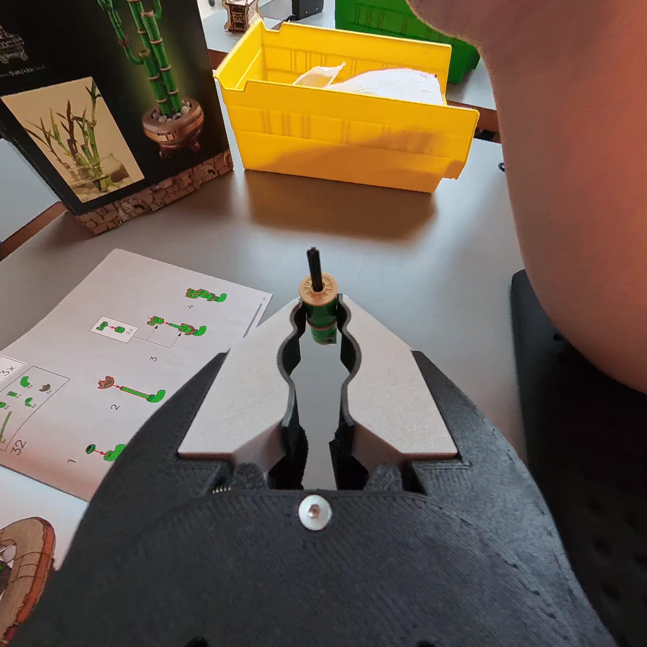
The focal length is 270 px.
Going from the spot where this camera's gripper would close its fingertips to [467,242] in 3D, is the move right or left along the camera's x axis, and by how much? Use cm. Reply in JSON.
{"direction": "right", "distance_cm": 17.8}

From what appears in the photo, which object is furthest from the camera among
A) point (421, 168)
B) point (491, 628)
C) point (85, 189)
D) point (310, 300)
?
point (421, 168)

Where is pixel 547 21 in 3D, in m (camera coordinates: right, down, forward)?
(0.093, -0.125, 0.112)

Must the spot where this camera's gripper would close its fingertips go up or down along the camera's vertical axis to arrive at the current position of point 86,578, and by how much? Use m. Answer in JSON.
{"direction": "down", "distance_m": 0.057}

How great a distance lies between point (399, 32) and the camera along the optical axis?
507 mm

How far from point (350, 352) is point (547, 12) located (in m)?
0.160

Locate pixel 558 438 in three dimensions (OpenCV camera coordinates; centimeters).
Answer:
(17.2, 8.4, 19.9)

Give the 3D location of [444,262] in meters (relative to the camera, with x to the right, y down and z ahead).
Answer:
(0.140, -0.071, 0.313)

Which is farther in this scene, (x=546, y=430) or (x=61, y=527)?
(x=546, y=430)

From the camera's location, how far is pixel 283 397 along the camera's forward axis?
7.8 centimetres

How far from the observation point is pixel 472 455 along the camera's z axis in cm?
6.3

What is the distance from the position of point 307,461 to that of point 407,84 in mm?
474

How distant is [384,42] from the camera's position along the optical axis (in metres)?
0.387

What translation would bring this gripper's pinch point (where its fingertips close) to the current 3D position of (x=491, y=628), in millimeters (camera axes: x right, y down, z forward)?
(24, 57, -115)

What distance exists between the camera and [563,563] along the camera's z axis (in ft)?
0.153

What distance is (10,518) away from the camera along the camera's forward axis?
0.160 metres

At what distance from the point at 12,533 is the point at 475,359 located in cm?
34.4

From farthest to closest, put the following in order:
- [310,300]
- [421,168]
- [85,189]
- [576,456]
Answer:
[421,168] → [85,189] → [576,456] → [310,300]

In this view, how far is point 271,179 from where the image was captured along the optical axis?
36.8 cm

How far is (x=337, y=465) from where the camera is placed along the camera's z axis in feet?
0.640

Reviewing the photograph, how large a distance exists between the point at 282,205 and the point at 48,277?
250 mm

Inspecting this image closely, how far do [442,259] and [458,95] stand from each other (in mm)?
419

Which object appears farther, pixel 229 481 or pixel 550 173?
pixel 550 173

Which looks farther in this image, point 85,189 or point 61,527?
point 85,189

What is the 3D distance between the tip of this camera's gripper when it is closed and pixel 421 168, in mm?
292

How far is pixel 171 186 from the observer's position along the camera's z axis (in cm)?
31.7

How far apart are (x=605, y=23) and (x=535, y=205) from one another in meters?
0.074
